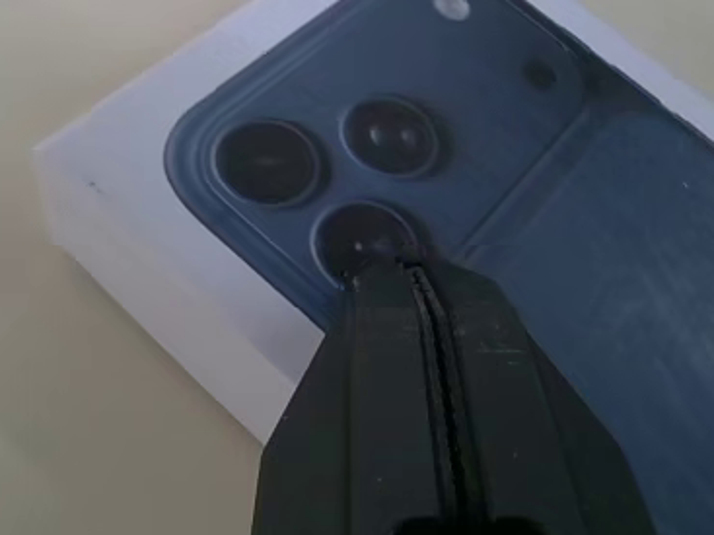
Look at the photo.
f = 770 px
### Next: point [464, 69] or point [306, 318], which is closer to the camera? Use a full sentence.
Of point [464, 69] and point [306, 318], the lower depth value goes to point [306, 318].

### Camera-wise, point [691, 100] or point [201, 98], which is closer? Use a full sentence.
Measured from the camera, the closer of point [691, 100] and point [201, 98] is point [201, 98].

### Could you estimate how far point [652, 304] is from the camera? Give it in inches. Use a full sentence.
In camera coordinates, point [652, 304] has a depth of 4.7 inches.

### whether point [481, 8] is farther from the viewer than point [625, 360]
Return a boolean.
true

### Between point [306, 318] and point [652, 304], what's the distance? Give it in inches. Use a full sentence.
A string stretched from point [306, 318] to point [652, 304] would measure 2.2 inches.

